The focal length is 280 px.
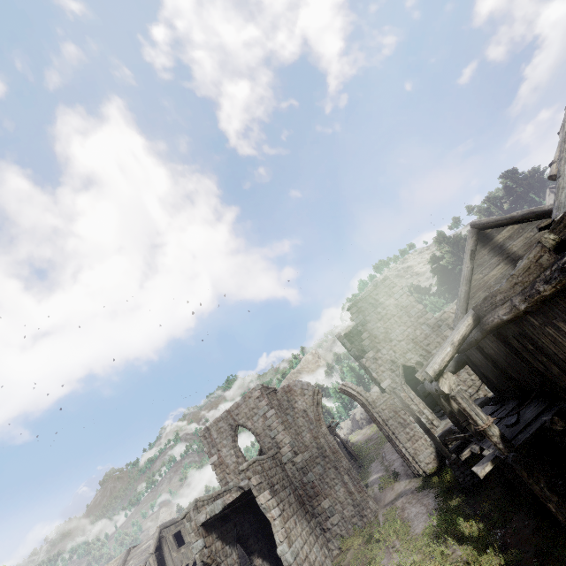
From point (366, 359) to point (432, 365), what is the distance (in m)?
12.2

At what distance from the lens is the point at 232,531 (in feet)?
51.1

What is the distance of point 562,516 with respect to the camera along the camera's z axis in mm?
6746

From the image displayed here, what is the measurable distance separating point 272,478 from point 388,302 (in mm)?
14090

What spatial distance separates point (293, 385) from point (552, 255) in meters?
18.7

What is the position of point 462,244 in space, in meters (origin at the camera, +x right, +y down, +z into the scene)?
(31.72, -6.78, 49.88)

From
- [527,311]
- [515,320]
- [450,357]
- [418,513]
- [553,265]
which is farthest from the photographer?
[418,513]

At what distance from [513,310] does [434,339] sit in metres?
14.0

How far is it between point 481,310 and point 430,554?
936cm

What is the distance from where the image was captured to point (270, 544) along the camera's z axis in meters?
17.4

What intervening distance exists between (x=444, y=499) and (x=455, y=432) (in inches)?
115

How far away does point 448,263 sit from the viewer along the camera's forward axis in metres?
50.1

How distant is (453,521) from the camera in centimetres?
1112

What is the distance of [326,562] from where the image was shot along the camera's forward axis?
1509cm

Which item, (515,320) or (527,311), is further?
(515,320)

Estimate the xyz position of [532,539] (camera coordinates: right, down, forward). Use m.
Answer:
(7.11, 7.29, 8.05)

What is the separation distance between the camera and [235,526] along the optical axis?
16.0 meters

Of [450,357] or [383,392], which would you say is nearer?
[450,357]

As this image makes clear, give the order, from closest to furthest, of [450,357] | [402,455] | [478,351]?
[450,357], [478,351], [402,455]

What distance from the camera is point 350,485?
17.4 m

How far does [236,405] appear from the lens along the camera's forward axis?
21531mm

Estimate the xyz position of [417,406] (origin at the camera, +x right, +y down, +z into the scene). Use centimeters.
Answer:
(864, 790, 1812)

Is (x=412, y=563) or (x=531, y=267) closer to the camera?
(x=531, y=267)
